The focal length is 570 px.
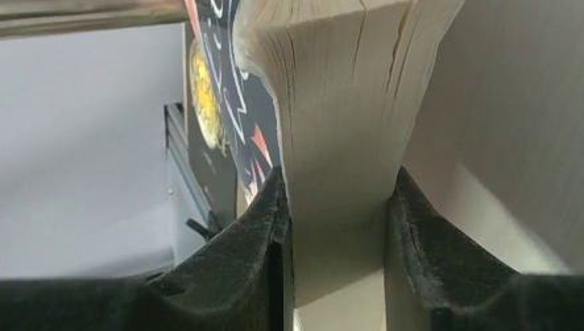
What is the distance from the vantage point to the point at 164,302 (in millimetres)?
41

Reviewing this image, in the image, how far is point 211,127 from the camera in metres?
0.56

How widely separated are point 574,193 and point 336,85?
0.06m

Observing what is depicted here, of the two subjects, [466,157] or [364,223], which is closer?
[364,223]

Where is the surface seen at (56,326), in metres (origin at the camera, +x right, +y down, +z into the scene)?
(-0.014, 0.009, 0.036)

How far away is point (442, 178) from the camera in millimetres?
167

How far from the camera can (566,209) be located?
12.5 cm

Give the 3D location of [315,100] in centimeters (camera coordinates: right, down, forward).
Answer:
(0.4, -1.1, 9.7)

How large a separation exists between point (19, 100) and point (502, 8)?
66.5 cm

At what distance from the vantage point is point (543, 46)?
0.394 feet

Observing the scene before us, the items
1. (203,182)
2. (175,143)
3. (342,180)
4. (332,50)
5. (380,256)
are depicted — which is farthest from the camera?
(175,143)

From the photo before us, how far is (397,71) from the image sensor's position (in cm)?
9.7

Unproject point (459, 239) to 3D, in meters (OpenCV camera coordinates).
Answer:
(0.028, 0.012, 0.093)

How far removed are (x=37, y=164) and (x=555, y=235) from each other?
723mm

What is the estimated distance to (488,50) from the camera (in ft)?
0.45

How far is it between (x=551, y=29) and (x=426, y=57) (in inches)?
1.56

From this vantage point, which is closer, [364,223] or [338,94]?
[338,94]

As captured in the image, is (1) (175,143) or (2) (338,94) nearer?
(2) (338,94)

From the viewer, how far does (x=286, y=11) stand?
0.09 m

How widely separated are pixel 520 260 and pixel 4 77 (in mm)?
651

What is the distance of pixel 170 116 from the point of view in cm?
78.0

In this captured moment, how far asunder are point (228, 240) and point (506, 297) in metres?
0.07

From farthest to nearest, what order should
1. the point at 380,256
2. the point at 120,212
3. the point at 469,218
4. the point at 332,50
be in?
the point at 120,212 → the point at 469,218 → the point at 380,256 → the point at 332,50
